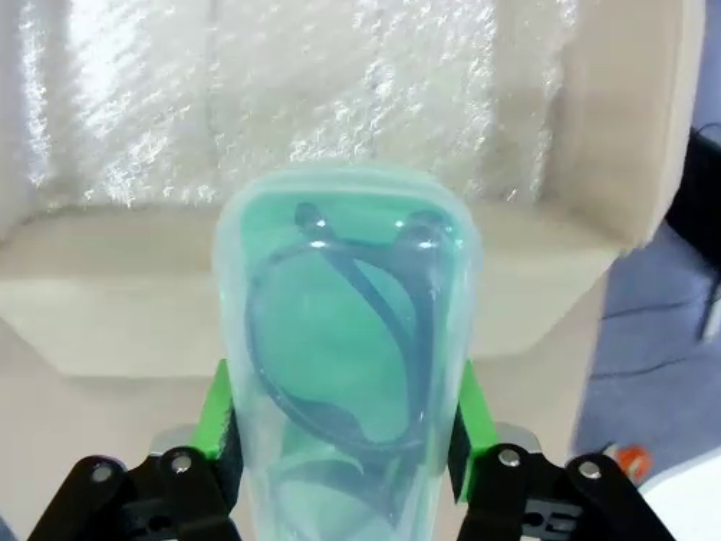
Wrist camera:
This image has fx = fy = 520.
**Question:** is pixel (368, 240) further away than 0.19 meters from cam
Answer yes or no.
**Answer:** no

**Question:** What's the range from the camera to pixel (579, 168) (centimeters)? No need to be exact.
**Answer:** about 30 centimeters

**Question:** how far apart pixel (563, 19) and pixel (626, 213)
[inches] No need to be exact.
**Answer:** about 5 inches

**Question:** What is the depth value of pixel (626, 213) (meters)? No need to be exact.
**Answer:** about 0.26 meters

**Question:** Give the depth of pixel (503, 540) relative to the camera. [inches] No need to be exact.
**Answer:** about 3 inches

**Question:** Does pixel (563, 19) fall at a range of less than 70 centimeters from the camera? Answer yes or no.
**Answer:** yes

